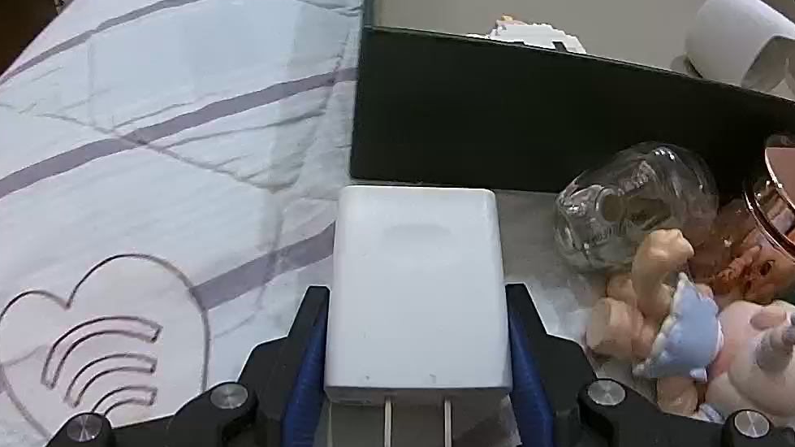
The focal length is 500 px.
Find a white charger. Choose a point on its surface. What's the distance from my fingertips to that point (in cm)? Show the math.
Where the fingertips would meet: at (410, 301), depth ~ 13.1 cm
White charger: at (416, 305), depth ~ 10.2 cm
Forward = object depth - fingertip depth = 10.2 - 13.1 = -2.9 cm
Right of the fingertips ~ 0.1 cm
Down from the fingertips ~ -0.7 cm
Straight-line distance = sqrt(forward**2 + right**2 + down**2) = sqrt((-2.9)**2 + 0.1**2 + (-0.7)**2) = 3.0 cm
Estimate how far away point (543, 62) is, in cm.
11.6
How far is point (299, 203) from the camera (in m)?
0.14
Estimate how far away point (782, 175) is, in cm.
11.8
